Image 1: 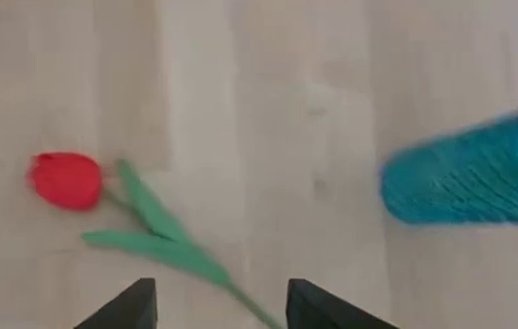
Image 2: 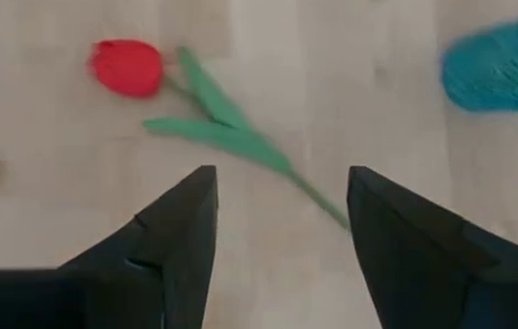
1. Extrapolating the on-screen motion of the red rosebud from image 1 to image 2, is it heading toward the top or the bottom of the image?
The top.
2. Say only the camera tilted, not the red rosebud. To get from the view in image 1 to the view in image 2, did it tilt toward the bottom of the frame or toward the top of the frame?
Toward the bottom of the frame.
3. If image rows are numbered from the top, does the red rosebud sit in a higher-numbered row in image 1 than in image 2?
Yes.
